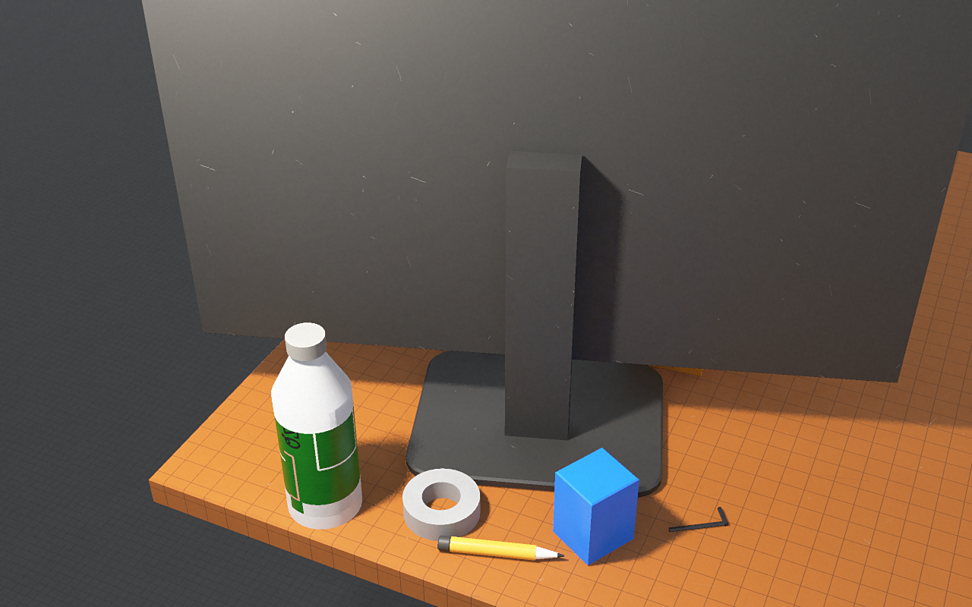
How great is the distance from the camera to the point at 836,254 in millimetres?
935

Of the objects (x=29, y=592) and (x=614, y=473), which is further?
(x=29, y=592)

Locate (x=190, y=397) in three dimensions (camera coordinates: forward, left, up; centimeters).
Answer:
(218.8, 53.7, -17.0)

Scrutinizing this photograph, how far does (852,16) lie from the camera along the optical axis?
821mm

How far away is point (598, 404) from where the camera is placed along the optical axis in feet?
3.56

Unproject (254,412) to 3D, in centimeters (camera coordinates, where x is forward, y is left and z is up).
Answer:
(109.6, 21.1, -9.9)

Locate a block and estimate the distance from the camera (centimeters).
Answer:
[594, 505], 91.0 centimeters

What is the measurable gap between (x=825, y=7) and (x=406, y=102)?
306 mm

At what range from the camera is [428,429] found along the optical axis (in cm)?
106.2

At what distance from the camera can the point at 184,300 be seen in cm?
242.5

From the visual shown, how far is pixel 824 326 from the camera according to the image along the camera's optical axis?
0.98 meters

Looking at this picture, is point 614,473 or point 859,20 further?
point 614,473

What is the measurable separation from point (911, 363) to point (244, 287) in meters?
0.63

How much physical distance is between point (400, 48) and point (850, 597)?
1.758 feet

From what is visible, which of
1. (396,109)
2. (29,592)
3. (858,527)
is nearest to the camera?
(396,109)

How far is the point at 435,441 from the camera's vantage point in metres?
1.05

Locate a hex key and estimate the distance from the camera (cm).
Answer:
(702, 525), 97.7 cm

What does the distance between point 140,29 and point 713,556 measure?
2.97 meters

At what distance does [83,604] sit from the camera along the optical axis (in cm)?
180.9
